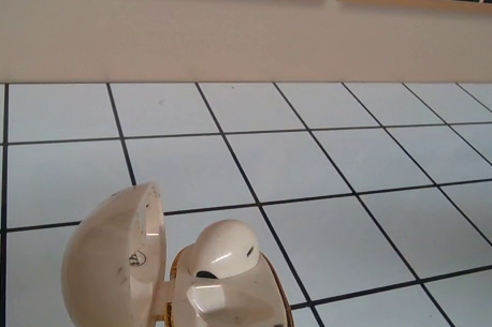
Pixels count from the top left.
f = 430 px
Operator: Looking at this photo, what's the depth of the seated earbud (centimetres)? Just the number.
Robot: 9
